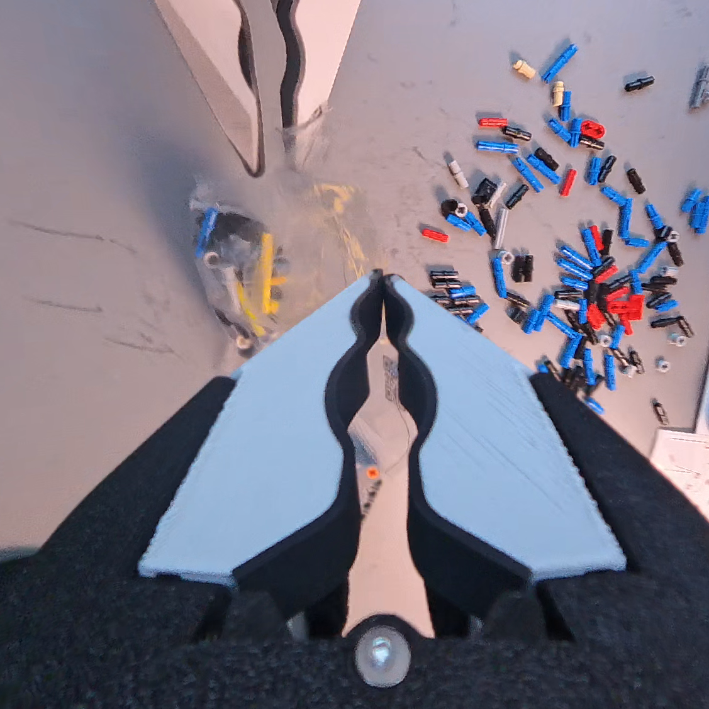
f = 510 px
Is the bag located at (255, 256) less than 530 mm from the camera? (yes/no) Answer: yes
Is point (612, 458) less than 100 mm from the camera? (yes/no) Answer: yes
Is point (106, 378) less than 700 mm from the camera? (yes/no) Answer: yes
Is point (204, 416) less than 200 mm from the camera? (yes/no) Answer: yes
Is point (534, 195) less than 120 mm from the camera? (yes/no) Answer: no
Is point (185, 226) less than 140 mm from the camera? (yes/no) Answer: no
